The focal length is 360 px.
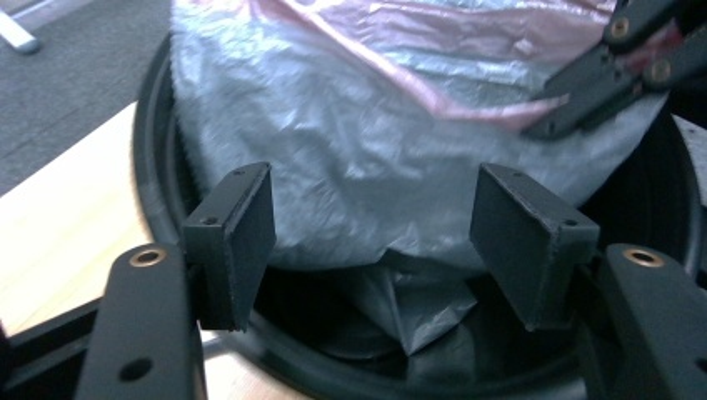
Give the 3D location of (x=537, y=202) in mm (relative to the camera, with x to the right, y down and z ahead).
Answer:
(45, 1, 88)

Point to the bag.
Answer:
(376, 125)

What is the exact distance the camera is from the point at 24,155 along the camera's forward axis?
3.566 feet

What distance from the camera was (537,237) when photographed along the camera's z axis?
0.271 ft

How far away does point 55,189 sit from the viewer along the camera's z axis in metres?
0.405

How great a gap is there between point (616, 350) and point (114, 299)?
9.1 cm

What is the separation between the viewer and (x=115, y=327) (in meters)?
0.056

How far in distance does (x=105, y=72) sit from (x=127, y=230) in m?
1.167

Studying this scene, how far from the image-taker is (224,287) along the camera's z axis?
0.077 metres

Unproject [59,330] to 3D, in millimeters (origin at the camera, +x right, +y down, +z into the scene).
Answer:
(-52, 23, 64)

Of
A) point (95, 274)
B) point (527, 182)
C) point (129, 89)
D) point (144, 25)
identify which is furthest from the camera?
point (144, 25)

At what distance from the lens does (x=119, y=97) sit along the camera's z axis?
1.216 metres

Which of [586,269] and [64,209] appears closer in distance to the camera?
[586,269]

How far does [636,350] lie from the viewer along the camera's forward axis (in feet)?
0.189

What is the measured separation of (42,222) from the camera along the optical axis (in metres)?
0.388

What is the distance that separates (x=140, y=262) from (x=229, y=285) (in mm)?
18

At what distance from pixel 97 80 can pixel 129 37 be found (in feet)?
0.740

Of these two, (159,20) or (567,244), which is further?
(159,20)
